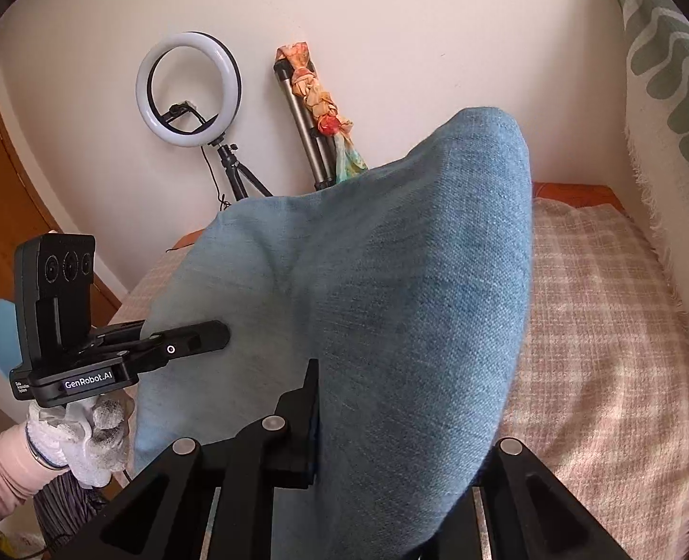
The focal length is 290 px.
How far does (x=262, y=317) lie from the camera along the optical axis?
0.164m

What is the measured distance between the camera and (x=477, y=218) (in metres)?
0.063

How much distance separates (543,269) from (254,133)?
0.580m

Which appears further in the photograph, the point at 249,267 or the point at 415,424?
the point at 249,267

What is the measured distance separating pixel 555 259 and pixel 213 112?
26.86 inches

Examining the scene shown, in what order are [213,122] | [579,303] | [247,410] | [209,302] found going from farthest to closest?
1. [213,122]
2. [579,303]
3. [209,302]
4. [247,410]

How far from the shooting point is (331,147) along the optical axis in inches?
18.36

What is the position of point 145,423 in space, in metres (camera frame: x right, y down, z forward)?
(-0.114, 0.081, 0.124)

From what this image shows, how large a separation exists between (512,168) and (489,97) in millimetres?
435

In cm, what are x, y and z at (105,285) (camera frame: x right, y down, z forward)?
(-164.5, 2.1, 153.3)

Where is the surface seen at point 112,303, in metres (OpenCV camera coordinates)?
(-1.599, 0.150, 1.556)

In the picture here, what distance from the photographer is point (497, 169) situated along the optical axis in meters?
0.065

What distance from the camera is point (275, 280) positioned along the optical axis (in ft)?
0.569

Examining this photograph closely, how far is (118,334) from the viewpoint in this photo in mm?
169

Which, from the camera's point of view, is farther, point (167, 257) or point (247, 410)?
point (167, 257)

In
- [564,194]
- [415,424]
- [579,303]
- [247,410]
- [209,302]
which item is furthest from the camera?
[564,194]

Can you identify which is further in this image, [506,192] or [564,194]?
[564,194]

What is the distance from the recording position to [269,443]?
0.065 meters

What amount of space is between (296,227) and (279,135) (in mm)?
449

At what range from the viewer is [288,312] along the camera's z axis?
15.8 centimetres

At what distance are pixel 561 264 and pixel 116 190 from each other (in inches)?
52.98

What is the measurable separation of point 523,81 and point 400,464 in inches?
20.18

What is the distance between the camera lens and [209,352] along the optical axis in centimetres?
15.8
